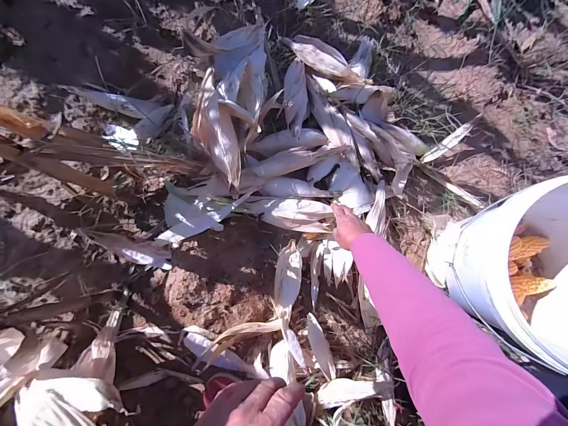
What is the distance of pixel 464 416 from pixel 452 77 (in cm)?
90.1

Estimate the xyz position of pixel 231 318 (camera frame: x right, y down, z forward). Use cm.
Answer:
(-12.5, 25.1, 62.3)

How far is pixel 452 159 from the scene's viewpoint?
2.514 feet

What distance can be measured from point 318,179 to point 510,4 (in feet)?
2.739

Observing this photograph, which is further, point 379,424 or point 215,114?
point 379,424

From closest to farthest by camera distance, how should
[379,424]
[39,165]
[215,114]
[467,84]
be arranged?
[39,165] → [215,114] → [379,424] → [467,84]

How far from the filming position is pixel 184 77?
2.451 ft

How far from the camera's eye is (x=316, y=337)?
1.975 feet

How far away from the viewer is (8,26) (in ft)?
2.409

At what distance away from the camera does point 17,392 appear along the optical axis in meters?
0.470

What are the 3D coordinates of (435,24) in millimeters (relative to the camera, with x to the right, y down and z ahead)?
(495, -615, 856)

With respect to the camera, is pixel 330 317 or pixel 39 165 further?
pixel 330 317

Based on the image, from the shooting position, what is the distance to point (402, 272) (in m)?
0.391

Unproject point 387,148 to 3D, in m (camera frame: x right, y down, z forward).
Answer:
(0.263, -0.164, 0.668)

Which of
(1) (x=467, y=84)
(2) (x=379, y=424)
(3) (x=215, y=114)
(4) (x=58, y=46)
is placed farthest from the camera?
(1) (x=467, y=84)

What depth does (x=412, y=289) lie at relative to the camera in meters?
0.360

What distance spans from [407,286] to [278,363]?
384 mm

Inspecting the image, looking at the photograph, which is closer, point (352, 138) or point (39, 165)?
point (39, 165)

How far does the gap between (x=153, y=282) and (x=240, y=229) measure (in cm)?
25.0

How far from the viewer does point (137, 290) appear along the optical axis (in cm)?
65.7

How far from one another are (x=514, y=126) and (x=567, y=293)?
0.494m

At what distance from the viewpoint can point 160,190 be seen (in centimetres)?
68.0

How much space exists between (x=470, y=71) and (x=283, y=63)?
0.574 metres
